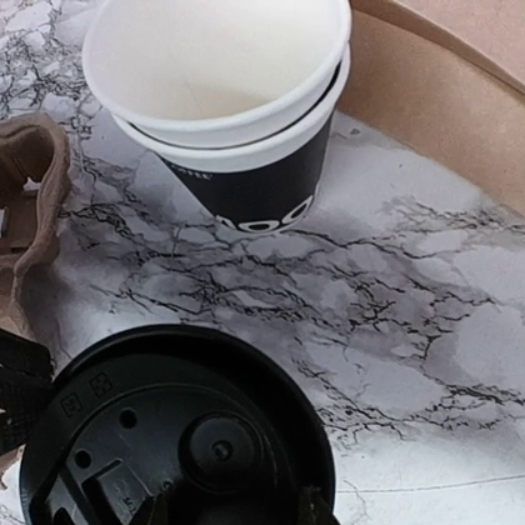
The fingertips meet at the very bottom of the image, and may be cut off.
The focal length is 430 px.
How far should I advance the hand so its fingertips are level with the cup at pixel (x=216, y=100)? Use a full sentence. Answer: The fingertips would draw level with the cup at pixel (x=216, y=100) after a forward move of 0.066 metres.
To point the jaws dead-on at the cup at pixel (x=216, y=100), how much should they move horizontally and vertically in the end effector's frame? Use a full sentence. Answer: The sideways and vertical offset from the gripper's axis to the cup at pixel (x=216, y=100) is 0.004 metres to the left and 0.088 metres up.
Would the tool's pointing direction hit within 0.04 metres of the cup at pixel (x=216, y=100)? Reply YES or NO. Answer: NO
